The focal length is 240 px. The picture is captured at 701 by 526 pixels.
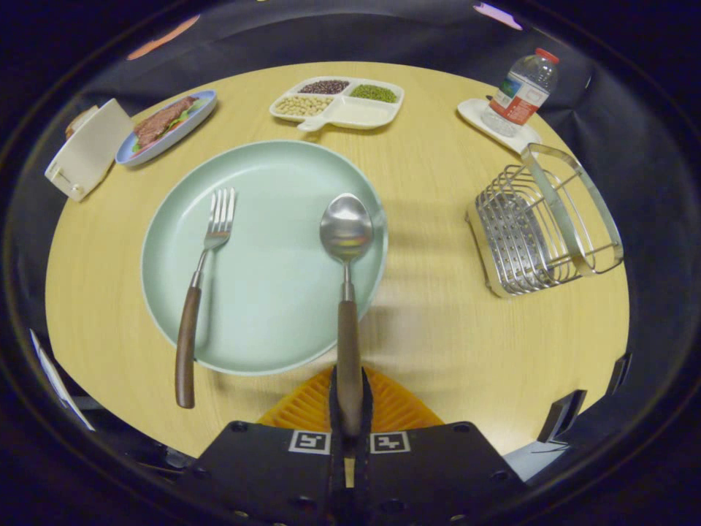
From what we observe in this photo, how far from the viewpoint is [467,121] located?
0.240 m

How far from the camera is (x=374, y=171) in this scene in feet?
0.681

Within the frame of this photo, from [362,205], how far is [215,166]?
147 mm

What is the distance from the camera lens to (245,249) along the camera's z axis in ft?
0.569

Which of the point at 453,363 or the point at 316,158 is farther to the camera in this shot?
the point at 316,158

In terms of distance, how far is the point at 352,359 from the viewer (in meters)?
0.110

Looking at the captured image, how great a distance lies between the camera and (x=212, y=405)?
0.434 ft

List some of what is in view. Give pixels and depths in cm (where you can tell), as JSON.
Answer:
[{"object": "fork", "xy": [188, 332], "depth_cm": 11.8}, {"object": "water bottle", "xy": [523, 91]}, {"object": "spoon", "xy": [347, 292]}, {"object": "wooden table", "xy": [439, 336], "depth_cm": 15.9}, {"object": "green plate", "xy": [264, 292], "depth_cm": 16.3}, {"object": "wire cutlery holder", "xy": [542, 220]}]

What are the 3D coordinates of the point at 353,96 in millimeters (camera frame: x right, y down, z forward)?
(0, -257, 236)

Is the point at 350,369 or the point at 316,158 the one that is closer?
the point at 350,369

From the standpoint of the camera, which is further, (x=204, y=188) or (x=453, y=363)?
(x=204, y=188)

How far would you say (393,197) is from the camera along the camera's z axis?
0.198m

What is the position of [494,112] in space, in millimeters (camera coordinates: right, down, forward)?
(196, -243, 208)

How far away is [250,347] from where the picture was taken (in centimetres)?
14.8

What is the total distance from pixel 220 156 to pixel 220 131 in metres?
0.120

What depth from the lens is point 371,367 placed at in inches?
5.97

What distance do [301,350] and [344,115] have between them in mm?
274

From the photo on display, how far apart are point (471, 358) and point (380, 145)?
24.8 cm
